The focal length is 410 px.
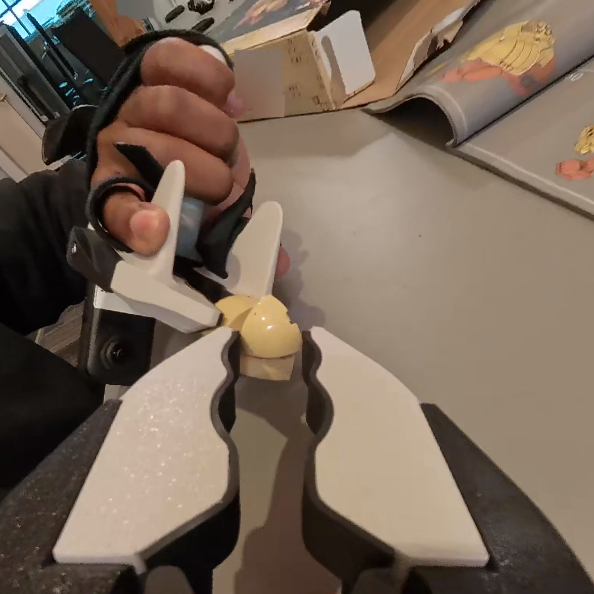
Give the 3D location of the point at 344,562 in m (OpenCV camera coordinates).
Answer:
(0.008, 0.047, 0.065)

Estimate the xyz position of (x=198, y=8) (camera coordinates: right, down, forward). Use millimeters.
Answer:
(-466, -1288, 2080)

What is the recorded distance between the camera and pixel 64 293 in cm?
40.2

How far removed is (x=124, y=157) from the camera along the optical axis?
0.666 feet

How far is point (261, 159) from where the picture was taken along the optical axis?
0.463m

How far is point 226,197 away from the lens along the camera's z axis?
213mm

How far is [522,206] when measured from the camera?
0.828 ft

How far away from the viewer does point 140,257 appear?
16.8 cm

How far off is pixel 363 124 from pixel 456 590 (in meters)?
0.410

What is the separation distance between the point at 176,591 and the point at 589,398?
6.82 inches

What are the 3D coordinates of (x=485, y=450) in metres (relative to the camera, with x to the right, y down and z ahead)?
(0.077, 0.064, 0.165)

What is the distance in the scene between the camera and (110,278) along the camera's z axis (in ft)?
0.550

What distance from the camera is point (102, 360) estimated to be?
25.1cm

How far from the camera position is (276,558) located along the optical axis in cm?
16.4

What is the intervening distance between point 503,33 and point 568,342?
0.758 feet
